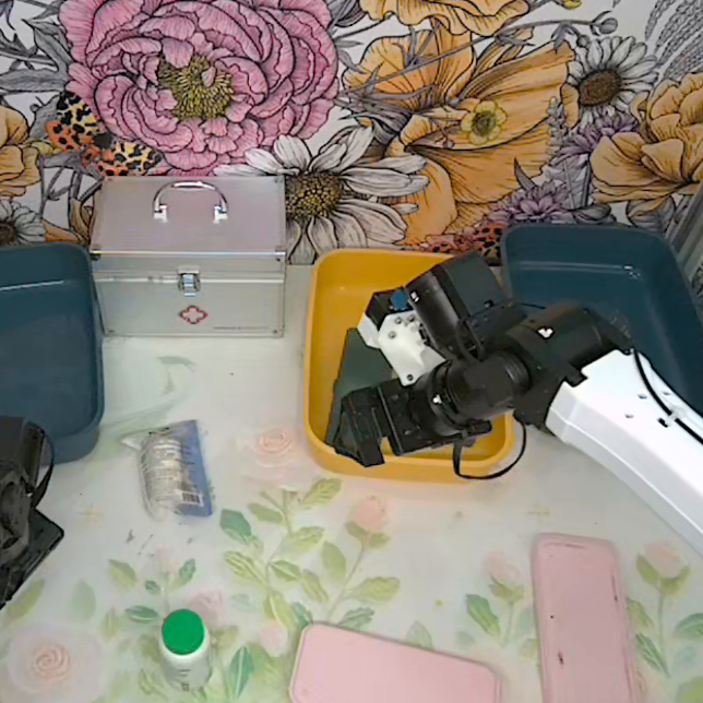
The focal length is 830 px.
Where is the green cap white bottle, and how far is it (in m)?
(185, 639), 0.791 m
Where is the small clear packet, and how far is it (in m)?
(175, 479), 0.984 m
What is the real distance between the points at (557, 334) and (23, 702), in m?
0.64
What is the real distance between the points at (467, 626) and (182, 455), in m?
0.38
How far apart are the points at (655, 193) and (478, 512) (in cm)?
54.6
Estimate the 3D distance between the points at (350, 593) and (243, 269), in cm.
42.1
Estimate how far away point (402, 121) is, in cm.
108.4
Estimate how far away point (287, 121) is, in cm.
108.4
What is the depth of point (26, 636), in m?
0.89
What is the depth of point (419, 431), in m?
0.72
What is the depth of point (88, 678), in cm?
86.6
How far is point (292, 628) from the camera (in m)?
0.90
